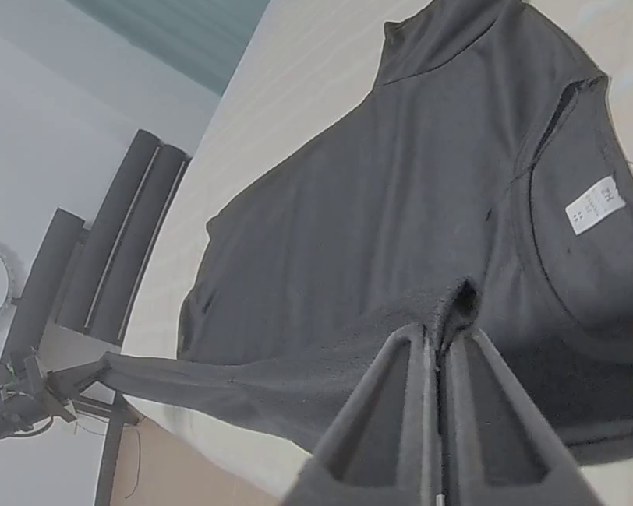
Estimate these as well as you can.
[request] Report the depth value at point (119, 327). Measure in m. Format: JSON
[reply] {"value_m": 2.220}
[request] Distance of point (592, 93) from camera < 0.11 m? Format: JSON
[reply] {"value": false}
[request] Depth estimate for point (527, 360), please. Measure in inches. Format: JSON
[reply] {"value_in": 7.5}
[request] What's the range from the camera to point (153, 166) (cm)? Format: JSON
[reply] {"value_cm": 242.6}
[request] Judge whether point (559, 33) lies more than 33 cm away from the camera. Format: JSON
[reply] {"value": false}
